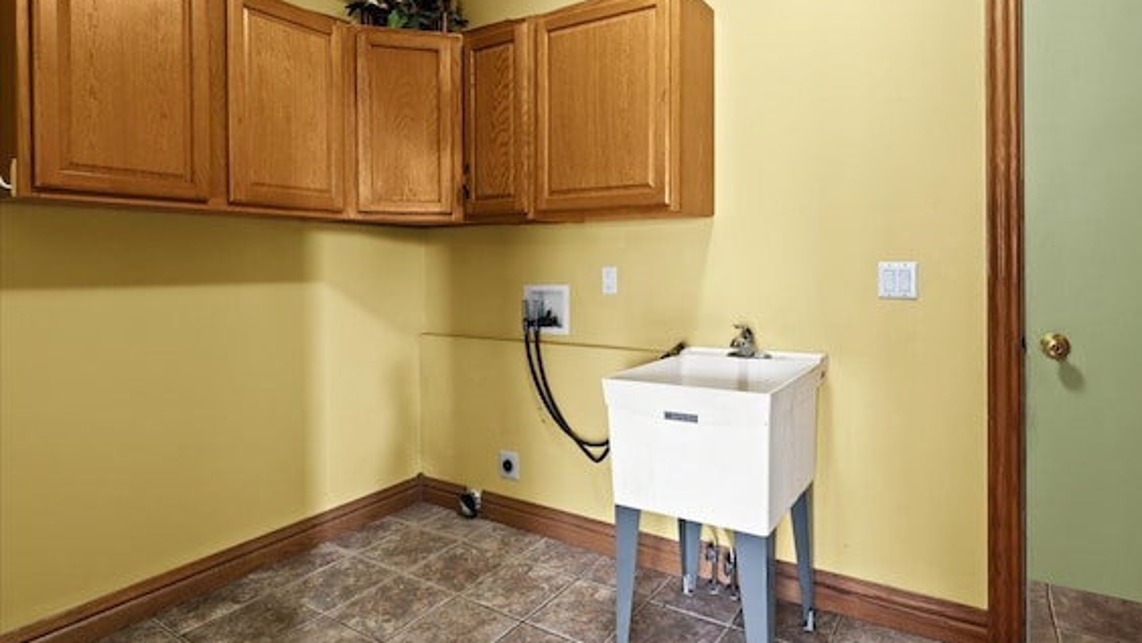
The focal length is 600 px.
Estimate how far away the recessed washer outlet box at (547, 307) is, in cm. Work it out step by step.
Edge pixels: (546, 283), (546, 334)
Physical size ≈ 21.4 cm
Apparent size = 334 − 283 = 51 px
Depth = focal length × physical size ÷ apparent size = 600 × 21.4 ÷ 51 = 251.8 cm
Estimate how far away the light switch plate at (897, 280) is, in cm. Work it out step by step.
Edge pixels: (876, 280), (918, 280)
Physical size ≈ 12.9 cm
Apparent size = 918 − 876 = 42 px
Depth = focal length × physical size ÷ apparent size = 600 × 12.9 ÷ 42 = 184.3 cm
